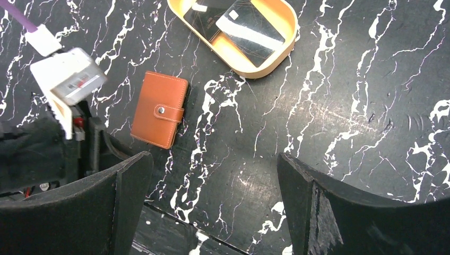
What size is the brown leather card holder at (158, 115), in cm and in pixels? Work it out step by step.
Physical span ≈ 10.4 cm
Opposite edges: (151, 143), (168, 75)
Span in pixels = sqrt((168 - 151)^2 + (143 - 75)^2) = 70 px
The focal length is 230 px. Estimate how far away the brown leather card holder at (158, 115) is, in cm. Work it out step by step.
Distance from the camera = focal length * physical span / span in pixels = 230 * 10.4 / 70 = 34.2 cm
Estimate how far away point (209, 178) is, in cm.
34.0
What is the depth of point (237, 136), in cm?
33.2
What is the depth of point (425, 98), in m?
0.274
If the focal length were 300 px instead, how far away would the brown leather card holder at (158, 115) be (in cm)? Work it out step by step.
Distance from the camera = focal length * physical span / span in pixels = 300 * 10.4 / 70 = 44.6 cm
